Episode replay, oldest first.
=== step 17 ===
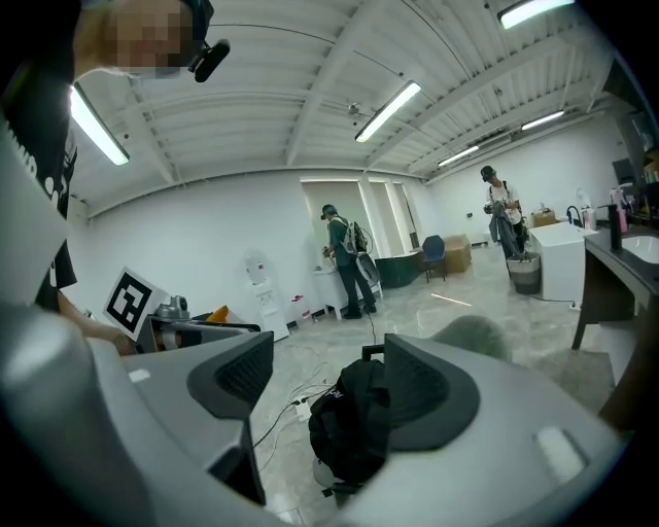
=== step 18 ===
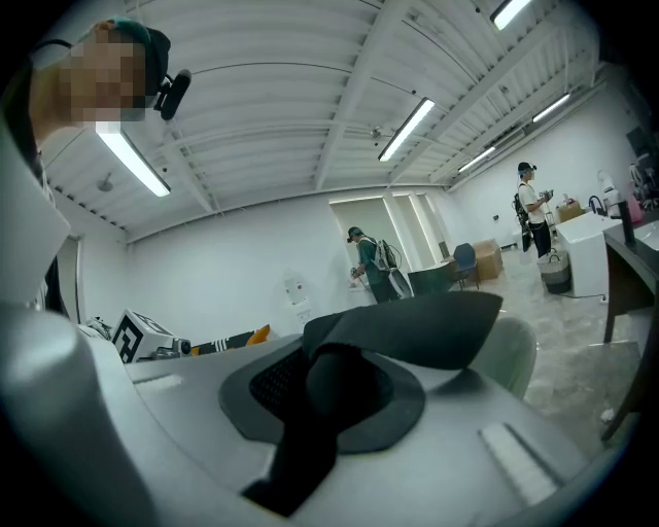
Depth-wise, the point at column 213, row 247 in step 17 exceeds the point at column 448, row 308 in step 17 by 0.50 m.
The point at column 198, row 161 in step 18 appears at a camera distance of 1.40 m.
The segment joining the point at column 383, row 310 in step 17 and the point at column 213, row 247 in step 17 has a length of 2.62 m.
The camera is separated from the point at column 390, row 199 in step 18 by 3.46 m.
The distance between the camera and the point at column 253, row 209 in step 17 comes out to 2.30 m.
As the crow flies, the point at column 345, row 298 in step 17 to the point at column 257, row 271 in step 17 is 1.33 m.
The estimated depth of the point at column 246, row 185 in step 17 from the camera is 2.28 m.
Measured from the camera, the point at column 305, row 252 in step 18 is 2.61 m away.
